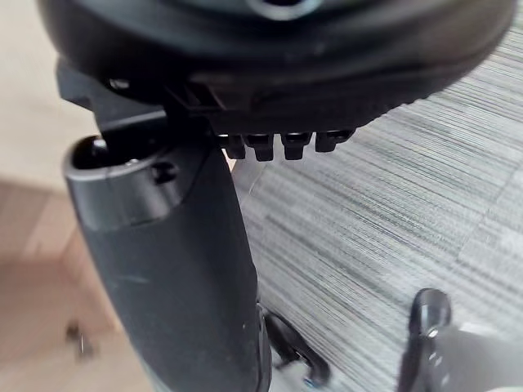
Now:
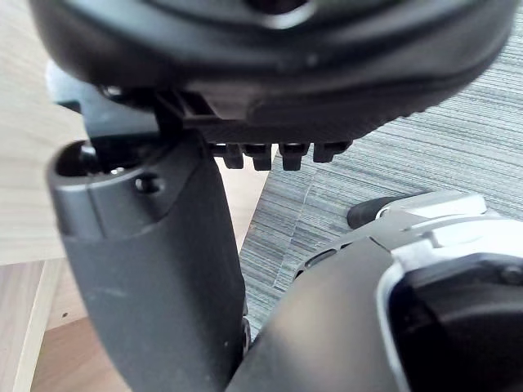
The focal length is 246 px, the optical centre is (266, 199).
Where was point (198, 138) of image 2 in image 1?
on the gripper
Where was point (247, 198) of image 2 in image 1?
hidden
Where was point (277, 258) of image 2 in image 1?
hidden
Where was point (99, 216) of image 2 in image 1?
moved
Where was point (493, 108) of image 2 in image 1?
[417, 135]
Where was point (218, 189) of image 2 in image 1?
on the gripper
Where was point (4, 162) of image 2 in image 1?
out of view
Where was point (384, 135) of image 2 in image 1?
hidden
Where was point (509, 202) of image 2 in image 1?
[412, 220]
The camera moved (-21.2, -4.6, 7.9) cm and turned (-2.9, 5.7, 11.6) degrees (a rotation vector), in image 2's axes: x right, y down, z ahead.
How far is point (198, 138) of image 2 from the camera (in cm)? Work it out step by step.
Same point in image 1: it moves with the camera, so can't triangulate
Estimated depth ≈ 6.2 cm
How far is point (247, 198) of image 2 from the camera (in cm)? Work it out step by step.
Same point in image 1: hidden, so can't triangulate
Estimated depth ≈ 61.3 cm
